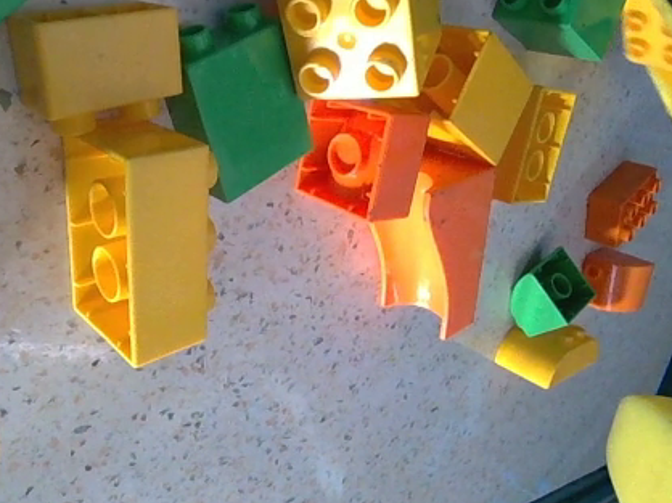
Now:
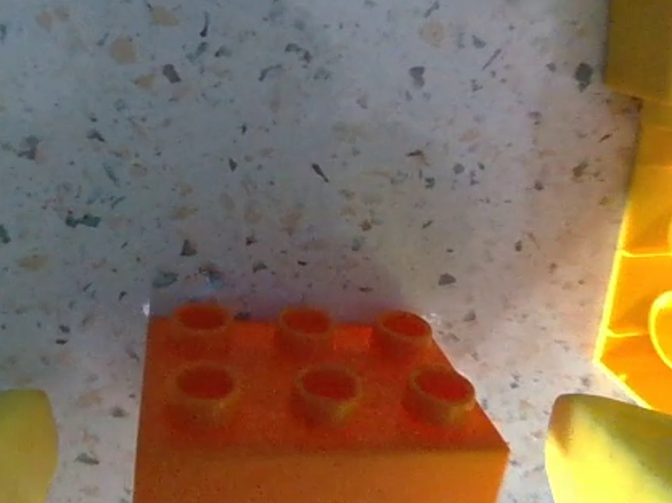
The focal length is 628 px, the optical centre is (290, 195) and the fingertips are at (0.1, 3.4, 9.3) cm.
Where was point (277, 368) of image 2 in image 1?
out of view
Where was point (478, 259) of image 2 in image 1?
out of view
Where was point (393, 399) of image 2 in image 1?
out of view
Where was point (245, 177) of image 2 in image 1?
out of view
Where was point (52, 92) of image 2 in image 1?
out of view
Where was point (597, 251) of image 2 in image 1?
[52, 226]
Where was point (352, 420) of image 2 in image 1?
out of view
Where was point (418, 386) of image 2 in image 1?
out of view
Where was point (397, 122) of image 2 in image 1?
out of view
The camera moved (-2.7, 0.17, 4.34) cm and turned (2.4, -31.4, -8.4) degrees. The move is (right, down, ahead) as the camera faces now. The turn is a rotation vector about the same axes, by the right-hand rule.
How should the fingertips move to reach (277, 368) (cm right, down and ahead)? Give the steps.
Match in image 1: out of view, so can't triangulate
Depth by eye ~ 9.0 cm
Right of the camera = (x - centre x) * depth / focal length = (277 - 290) * 9.0 / 628 = -0.2 cm
Down from the camera = (y - centre y) * depth / focal length = (368 - 195) * 9.0 / 628 = 2.5 cm
Offset = (right, down, depth) - fingertips = (-0.2, 2.5, 9.0) - (0.1, 3.4, 9.3) = (-0.3, -0.9, -0.3) cm
Between the fingers? yes
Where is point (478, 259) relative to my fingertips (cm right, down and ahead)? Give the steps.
Match in image 1: out of view, so can't triangulate
Depth by eye ~ 10.7 cm
Right of the camera = (x - centre x) * depth / focal length = (478 - 290) * 10.7 / 628 = 3.2 cm
Down from the camera = (y - centre y) * depth / focal length = (259 - 195) * 10.7 / 628 = 1.1 cm
Offset = (right, down, depth) - fingertips = (3.2, 1.1, 10.7) - (0.1, 3.4, 9.3) = (3.1, -2.3, 1.4) cm
Between the fingers? no
